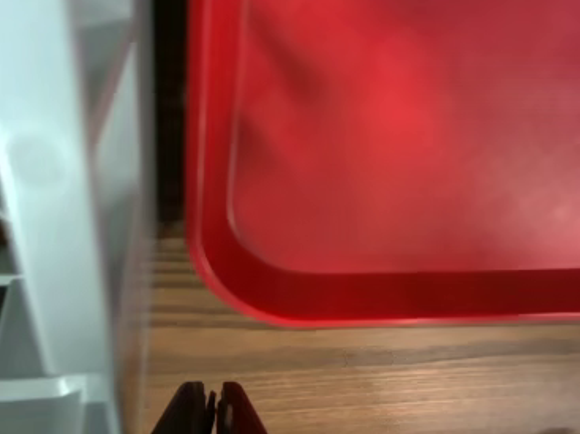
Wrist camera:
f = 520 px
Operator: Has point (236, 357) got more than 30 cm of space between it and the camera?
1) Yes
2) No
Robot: 2
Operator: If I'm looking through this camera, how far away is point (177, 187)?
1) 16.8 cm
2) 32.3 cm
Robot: 1
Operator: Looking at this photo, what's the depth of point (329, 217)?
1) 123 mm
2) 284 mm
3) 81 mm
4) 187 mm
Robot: 4
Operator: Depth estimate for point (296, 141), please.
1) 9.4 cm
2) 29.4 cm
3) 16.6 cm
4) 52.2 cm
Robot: 3
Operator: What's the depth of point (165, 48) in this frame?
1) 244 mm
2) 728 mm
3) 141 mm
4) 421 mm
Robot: 3
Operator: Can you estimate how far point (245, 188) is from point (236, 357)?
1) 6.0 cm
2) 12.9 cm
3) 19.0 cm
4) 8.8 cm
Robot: 4
